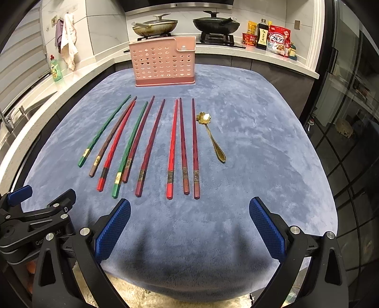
the blue cloth @ (260, 147) depth beyond pixel (254, 232) (cm) = 8.5
camera depth of the gold spoon @ (212, 137) (cm) = 25.1
distance the red chopstick @ (172, 151) to the pink perforated holder @ (165, 64) (cm) = 28.1
additional distance the pink perforated holder @ (165, 64) beyond the red chopstick @ (172, 151) (cm) = 11.6
est. distance pixel (128, 128) to pixel (250, 96) (cm) = 32.2
depth reading for pixel (250, 96) (cm) = 35.5
camera range to pixel (128, 128) (cm) = 26.8
